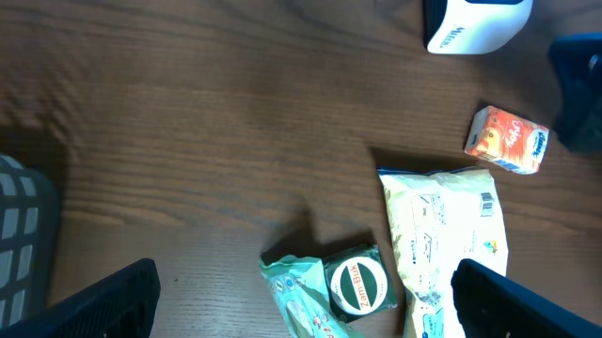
Printing this photo line by line beginning at the top, would the barcode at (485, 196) start printing earlier than the small orange packet at (506, 141)?
No
If objects were handed over in order from the top of the image to the bottom, which of the barcode or the small orange packet at (506, 141) would be handed over first?
The small orange packet
